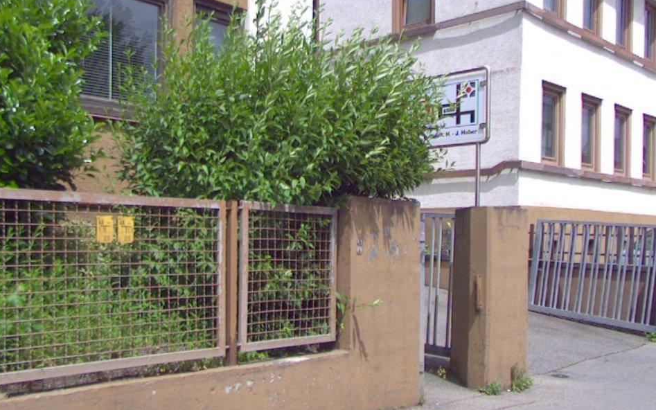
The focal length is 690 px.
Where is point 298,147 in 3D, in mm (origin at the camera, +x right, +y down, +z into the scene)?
(-206, -360, 4560)

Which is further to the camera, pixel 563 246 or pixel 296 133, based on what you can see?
pixel 563 246

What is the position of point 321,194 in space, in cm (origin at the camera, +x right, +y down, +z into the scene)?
(-6, -8, 548)

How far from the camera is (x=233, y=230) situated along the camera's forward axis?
4.31m

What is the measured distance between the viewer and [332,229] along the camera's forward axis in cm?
509

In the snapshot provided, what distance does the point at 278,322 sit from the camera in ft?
15.8

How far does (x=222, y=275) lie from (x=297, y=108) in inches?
52.0

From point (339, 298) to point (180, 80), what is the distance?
2.47m

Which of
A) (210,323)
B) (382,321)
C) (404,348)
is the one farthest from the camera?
(404,348)

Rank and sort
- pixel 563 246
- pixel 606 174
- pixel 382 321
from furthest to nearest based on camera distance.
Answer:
pixel 606 174, pixel 563 246, pixel 382 321

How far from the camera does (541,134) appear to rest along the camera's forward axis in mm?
14050

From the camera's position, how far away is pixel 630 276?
1153cm

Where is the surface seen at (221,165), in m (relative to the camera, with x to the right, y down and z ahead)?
(-0.75, -0.26, 4.74)

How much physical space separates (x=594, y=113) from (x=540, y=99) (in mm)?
3076

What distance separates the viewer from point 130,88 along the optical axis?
205 inches

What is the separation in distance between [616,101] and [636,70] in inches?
59.1

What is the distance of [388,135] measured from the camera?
17.4 feet

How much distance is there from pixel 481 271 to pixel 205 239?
2.91 metres

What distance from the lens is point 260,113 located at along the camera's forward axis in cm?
450

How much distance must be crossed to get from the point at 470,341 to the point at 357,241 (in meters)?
2.15

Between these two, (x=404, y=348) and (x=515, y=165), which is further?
(x=515, y=165)

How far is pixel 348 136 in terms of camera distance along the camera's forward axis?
17.6 feet

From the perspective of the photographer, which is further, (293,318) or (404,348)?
(404,348)
